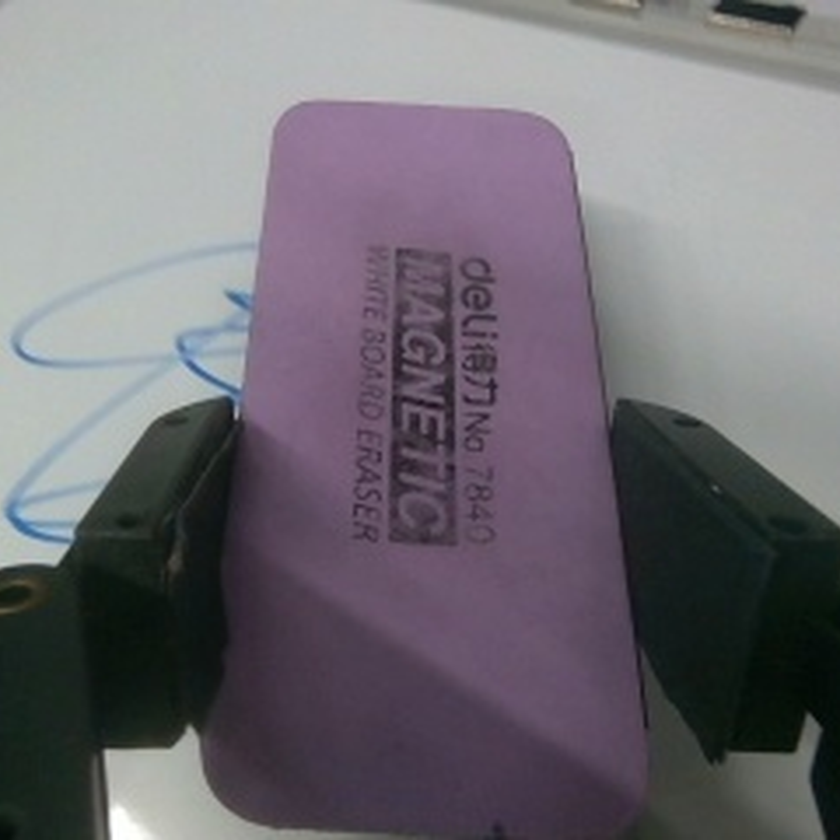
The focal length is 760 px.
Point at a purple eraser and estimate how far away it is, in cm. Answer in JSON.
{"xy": [425, 712], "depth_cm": 8.3}
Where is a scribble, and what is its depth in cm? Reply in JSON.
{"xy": [204, 341], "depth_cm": 16.6}
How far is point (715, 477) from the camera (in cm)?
7.7
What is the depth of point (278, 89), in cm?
20.0
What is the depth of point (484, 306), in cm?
10.6
